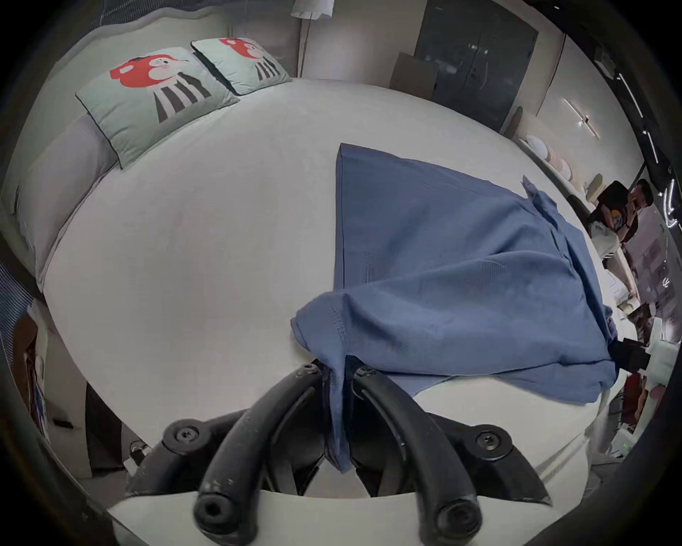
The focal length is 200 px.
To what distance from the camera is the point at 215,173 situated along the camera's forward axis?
8.09 inches

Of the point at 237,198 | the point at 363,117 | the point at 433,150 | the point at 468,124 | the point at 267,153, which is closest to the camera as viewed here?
the point at 237,198

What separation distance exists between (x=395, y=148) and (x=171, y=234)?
337 mm

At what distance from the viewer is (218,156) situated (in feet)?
0.752

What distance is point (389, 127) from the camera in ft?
1.135

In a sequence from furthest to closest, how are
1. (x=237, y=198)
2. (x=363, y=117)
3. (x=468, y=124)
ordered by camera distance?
1. (x=468, y=124)
2. (x=363, y=117)
3. (x=237, y=198)

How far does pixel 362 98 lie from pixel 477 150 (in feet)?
1.320

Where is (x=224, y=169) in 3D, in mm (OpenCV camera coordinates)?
(-152, -135, 212)

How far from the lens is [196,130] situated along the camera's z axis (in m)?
0.293

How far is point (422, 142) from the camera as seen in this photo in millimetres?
326

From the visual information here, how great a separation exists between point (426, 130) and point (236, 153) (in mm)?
428

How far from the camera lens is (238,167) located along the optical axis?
213mm

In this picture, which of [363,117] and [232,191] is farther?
[363,117]

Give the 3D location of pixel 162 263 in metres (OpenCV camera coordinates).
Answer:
(-0.172, -0.009, 0.144)

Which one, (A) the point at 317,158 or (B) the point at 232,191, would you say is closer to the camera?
(B) the point at 232,191

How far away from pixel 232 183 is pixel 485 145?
0.716 m

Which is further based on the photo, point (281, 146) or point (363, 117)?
point (363, 117)

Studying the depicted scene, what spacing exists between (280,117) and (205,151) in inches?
7.00

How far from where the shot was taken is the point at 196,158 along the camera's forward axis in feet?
0.744

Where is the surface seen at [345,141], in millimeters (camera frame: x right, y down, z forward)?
(7, -206, 275)

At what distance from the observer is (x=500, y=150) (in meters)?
0.502

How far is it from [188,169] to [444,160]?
0.413m

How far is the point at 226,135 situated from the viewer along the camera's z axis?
0.888 ft
